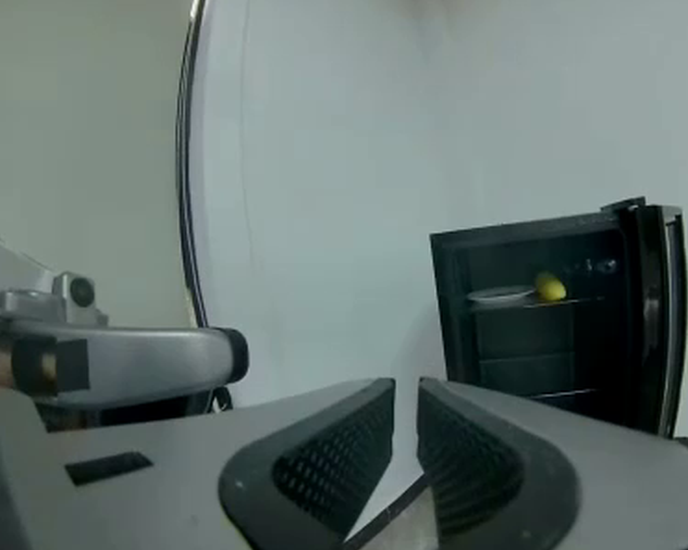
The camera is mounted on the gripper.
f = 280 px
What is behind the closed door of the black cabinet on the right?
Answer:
The black cabinet's door is actually open, so its shelves can be seen.
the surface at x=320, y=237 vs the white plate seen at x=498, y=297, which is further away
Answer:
I think the surface at x=320, y=237.
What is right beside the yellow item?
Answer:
A pale, flat dish is next to the yellow item on the shelf.
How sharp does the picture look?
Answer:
Slightly soft and blurry
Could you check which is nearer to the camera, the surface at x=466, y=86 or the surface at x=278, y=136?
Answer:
The surface at x=278, y=136 is nearer the lens.
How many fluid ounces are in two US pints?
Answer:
Two US pints contain 32 US fluid ounces.
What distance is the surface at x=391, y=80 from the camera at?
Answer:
Around 98.6 centimetres.
